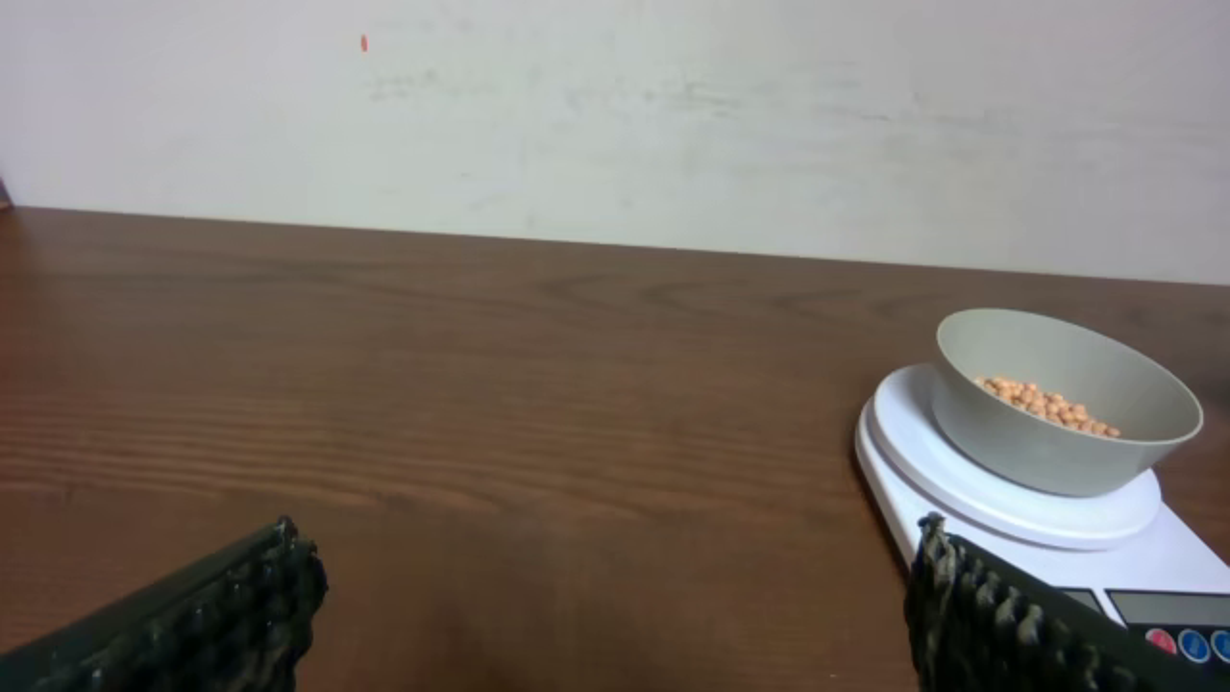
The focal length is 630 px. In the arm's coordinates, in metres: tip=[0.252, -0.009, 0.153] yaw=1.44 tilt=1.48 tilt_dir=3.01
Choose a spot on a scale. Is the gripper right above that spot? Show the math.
Scale: pixel (923, 479)
Going straight down, the gripper lands: below the picture
Error right in the picture ≈ 0.164 m
Error up in the picture ≈ 0.171 m
Picture right, in the arm's axes = (cos(yaw), sin(yaw)) = (cos(1.44), sin(1.44)) = (0.130, 0.991)
Picture up, in the arm's axes = (-sin(yaw), cos(yaw)) = (-0.991, 0.130)
Move = error right × picture right + error up × picture up = 0.164 × (0.130, 0.991) + 0.171 × (-0.991, 0.130) = (-0.148, 0.185) m
New position = tip + move = (0.252, -0.009) + (-0.148, 0.185) = (0.104, 0.176) m
Length of the move = √((-0.148)² + 0.185²) = 0.237 m
Lined up (within 0.02 m)? 0.237 ≥ 0.02, so no
